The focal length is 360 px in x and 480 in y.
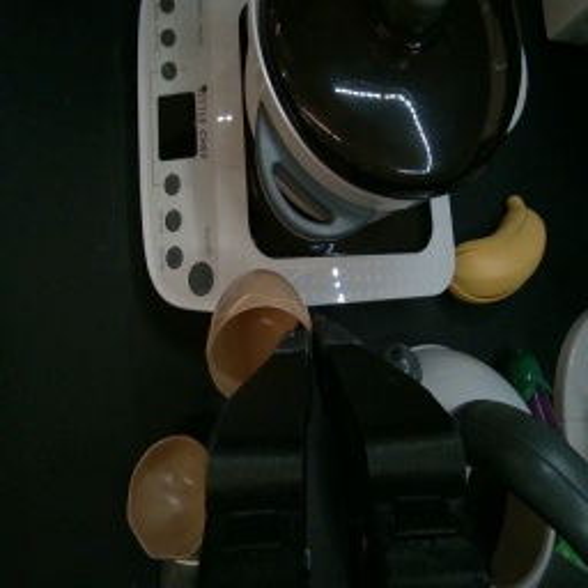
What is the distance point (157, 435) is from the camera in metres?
0.224

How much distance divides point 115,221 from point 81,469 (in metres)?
0.117

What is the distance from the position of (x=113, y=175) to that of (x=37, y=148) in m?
0.048

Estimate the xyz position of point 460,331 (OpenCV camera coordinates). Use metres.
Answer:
(0.118, 0.020, 0.255)

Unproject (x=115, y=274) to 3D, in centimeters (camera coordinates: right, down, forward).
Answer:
(-11.4, -1.0, 23.1)

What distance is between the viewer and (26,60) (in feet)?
0.773

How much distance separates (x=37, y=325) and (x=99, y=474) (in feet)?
0.258

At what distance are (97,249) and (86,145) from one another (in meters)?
0.053

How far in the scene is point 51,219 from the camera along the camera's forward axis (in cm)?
22.7

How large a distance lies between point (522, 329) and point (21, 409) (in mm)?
339

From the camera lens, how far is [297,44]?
136 millimetres

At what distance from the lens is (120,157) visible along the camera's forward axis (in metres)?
0.239

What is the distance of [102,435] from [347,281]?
0.166m

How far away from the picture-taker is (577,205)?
11.54 inches

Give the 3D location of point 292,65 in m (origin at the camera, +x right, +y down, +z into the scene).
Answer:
(0.000, -0.065, 0.136)

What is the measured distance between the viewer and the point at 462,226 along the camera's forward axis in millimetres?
266

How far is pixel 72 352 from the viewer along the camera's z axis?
221 mm

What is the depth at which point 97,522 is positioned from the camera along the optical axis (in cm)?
21.3
